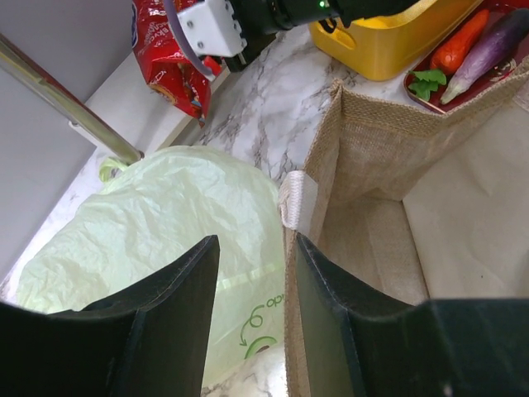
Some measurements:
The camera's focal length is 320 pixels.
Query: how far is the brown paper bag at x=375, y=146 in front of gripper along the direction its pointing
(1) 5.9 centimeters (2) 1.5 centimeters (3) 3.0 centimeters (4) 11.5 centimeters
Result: (4) 11.5 centimeters
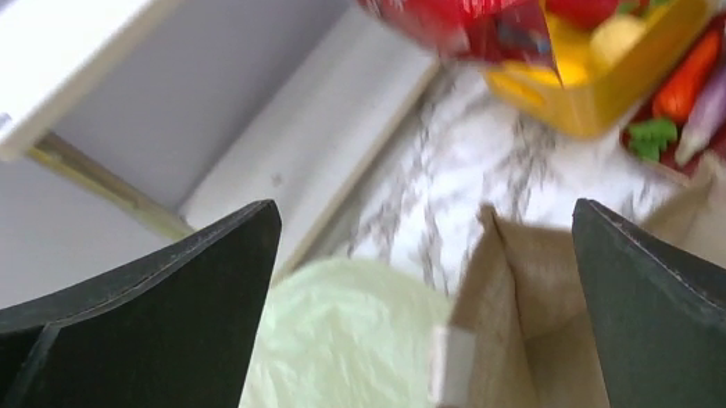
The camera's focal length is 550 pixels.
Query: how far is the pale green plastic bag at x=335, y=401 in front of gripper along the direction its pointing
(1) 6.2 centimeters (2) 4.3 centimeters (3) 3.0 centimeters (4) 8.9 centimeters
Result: (3) 3.0 centimeters
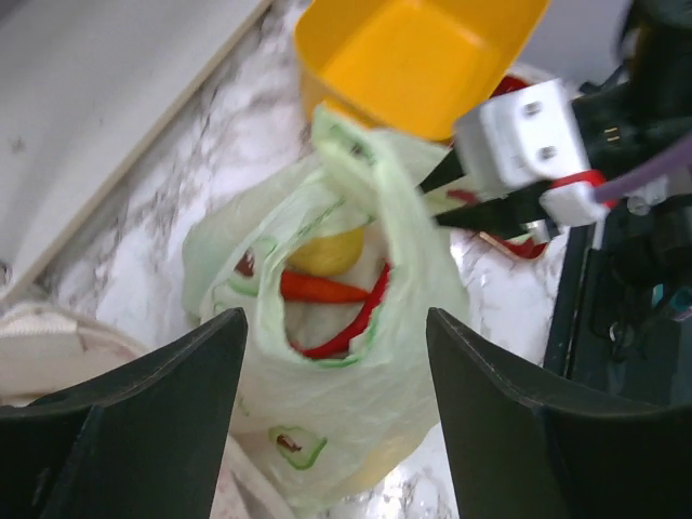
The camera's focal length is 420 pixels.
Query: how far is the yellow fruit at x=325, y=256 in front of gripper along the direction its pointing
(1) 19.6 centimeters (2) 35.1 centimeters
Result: (1) 19.6 centimeters
